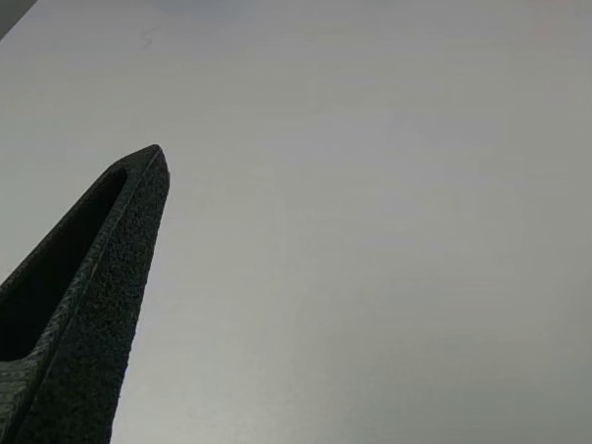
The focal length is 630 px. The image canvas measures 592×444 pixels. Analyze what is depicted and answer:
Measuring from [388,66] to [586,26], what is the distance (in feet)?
0.449

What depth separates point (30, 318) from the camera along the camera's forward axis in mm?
88

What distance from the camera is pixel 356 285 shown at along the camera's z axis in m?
0.269

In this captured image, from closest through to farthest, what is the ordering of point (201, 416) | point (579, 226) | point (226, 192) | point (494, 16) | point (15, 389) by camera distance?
point (15, 389) → point (201, 416) → point (579, 226) → point (226, 192) → point (494, 16)

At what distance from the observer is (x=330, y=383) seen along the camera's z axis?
0.784 ft

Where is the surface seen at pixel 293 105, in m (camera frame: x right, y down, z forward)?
(0.000, -0.068, 0.367)

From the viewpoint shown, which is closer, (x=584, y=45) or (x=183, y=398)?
(x=183, y=398)

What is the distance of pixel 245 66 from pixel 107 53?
10.1 centimetres

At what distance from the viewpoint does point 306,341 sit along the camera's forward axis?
0.253 m

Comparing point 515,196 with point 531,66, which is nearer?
point 515,196

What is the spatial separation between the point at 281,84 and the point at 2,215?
0.544 ft

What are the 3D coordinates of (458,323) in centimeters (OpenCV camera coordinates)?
(6.5, 4.0, 24.8)

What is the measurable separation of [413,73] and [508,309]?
17.9 cm

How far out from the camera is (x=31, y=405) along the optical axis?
0.244 ft

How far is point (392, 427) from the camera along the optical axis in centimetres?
22.3

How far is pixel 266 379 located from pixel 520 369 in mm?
95

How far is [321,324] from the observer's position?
25.8 cm

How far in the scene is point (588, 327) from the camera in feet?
0.777

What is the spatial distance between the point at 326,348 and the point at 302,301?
26 millimetres

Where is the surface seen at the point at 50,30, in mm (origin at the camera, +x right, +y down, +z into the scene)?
(-174, -138, 469)

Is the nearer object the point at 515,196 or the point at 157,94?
the point at 515,196

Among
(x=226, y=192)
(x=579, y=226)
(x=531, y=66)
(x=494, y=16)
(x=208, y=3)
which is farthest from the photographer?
(x=208, y=3)

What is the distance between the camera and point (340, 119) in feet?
1.156
